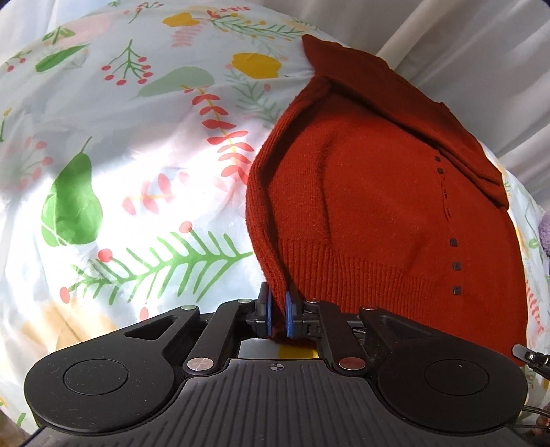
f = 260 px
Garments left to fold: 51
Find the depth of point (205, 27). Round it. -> Around 12 inches
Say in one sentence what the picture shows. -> A black gripper is at the edge of a rust-red knitted garment with buttons, which lies on a white cloth printed with leaves and fruit.
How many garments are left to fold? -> 51 garments
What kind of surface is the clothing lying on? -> It is lying on white fabric with a colourful plant print.
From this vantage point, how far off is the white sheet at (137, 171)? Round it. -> Around 7 inches
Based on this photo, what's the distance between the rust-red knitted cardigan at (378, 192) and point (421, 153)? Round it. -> Around 5 inches
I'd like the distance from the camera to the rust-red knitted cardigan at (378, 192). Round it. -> Around 9 inches
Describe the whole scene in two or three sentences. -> A rust-red knitted garment with dark buttons is spread out on white fabric patterned with green leaves, red berries and yellow fruit shapes. A black gripper reaches in from the bottom of the view, with its tips at the ribbed end of the garment.
